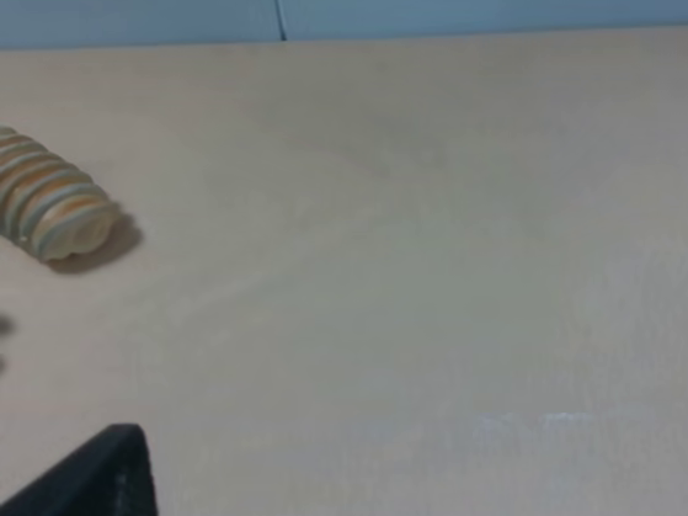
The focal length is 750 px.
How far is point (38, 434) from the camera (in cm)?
40.4
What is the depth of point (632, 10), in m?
0.692
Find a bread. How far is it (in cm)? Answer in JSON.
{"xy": [56, 212], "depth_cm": 46.0}
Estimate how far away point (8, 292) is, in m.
0.474
